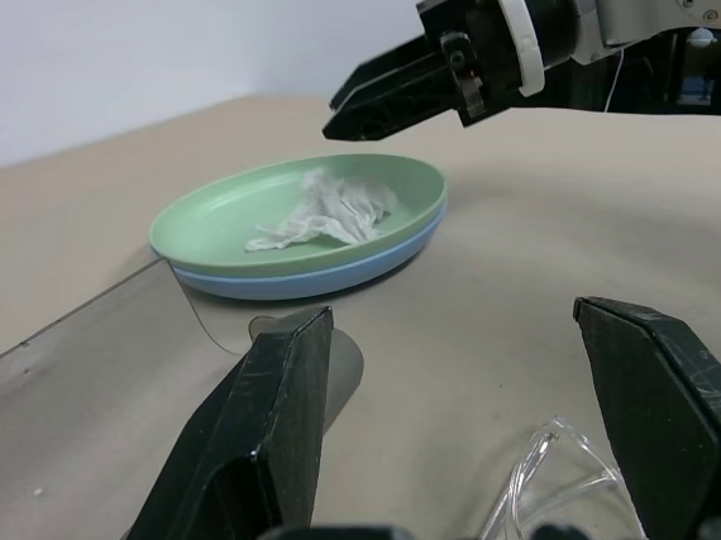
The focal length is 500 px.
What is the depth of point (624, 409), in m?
0.08
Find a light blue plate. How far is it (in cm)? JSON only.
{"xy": [342, 277], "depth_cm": 27.2}
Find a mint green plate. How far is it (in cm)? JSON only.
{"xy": [204, 230], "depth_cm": 34.9}
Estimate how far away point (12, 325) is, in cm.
28.4
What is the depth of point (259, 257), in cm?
31.8
